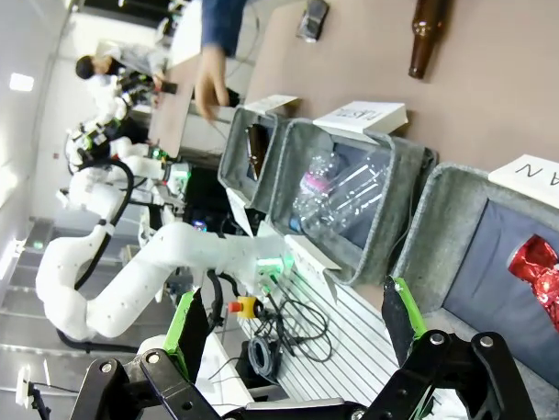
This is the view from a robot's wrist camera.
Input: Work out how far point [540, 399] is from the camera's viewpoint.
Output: 25.1 centimeters
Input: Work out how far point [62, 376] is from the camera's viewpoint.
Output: 226.0 centimeters
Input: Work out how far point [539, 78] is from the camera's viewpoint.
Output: 31.5 centimeters
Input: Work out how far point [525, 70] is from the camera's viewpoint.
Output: 33.1 centimeters
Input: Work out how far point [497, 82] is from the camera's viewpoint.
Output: 37.0 centimeters
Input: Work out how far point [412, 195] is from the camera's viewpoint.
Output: 44.5 centimeters
